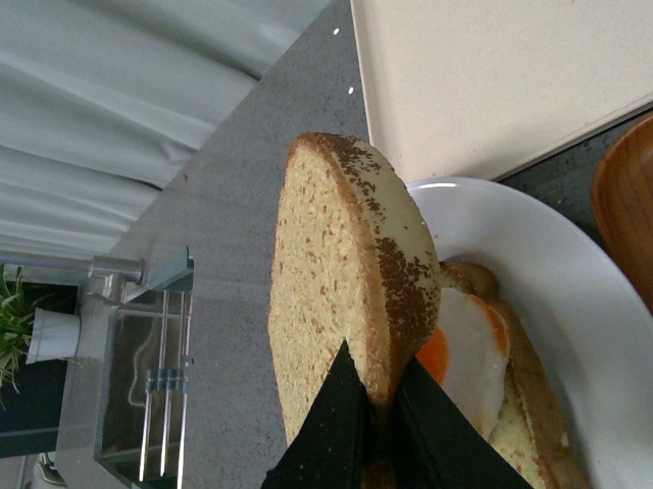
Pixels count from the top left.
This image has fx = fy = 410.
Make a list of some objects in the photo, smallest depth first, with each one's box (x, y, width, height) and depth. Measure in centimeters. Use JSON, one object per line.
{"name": "white plate", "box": [408, 177, 245, 312], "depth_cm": 14.7}
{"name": "brown wooden bowl", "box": [591, 114, 62, 200], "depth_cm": 16.2}
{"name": "fried egg", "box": [416, 288, 93, 151], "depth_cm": 17.4}
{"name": "white cutting board", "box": [351, 0, 302, 181], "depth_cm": 23.1}
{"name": "white curtain", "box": [0, 0, 328, 258], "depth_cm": 52.5}
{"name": "metal faucet", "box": [0, 251, 145, 55], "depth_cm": 76.1}

